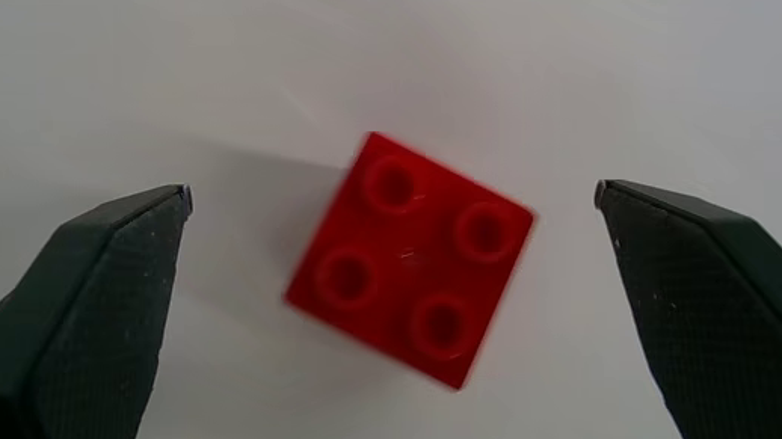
Edge to edge, how wide is the red cube? Answer in cm. No need to be exact.
I'd say 3 centimetres.
what depth is the red cube at
Answer in cm. No need to be exact.
The camera is 10 centimetres from the red cube.
